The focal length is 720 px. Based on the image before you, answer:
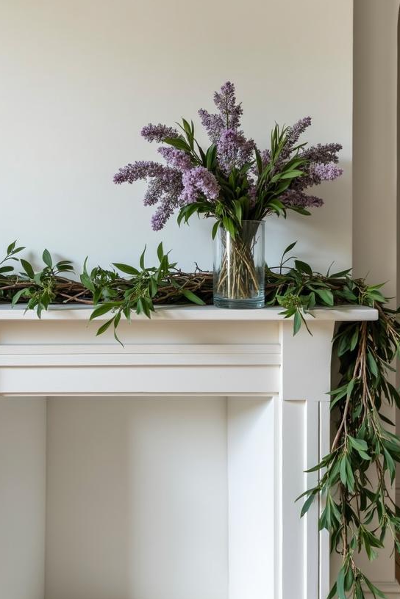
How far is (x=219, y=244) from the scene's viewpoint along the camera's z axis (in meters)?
1.83

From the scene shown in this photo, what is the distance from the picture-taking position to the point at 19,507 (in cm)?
206

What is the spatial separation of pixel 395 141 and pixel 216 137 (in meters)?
0.64

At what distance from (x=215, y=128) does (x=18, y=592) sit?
1.42 metres

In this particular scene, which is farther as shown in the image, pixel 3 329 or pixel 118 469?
pixel 118 469

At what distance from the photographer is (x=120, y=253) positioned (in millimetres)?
2043

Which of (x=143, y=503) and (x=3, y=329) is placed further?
(x=143, y=503)

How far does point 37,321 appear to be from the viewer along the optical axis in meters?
1.81

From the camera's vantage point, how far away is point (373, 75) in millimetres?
2141

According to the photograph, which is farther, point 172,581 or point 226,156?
point 172,581

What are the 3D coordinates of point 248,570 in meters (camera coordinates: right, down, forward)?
(0.14, 0.78, 2.12)

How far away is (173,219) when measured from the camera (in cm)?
205

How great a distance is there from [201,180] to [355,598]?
1114mm

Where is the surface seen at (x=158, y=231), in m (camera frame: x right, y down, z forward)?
(-0.12, -0.20, 2.05)

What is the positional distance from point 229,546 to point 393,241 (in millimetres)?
1075

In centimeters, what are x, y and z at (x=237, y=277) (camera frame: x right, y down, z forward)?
(9, -6, 181)

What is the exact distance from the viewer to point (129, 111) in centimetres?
203

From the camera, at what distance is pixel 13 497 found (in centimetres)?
202

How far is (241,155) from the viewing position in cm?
181

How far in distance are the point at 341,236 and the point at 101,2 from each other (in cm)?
97

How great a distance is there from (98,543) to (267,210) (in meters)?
1.18
